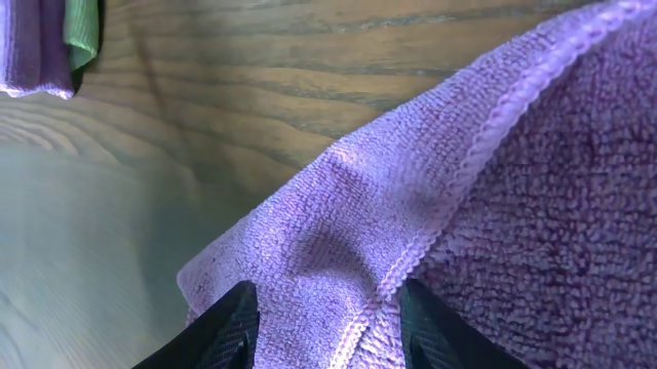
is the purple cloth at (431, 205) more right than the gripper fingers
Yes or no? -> yes
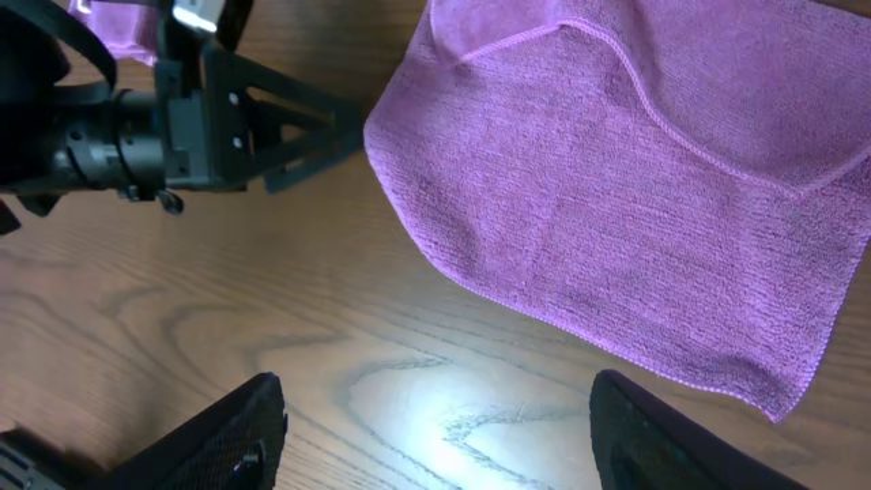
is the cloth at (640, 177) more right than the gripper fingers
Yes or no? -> yes
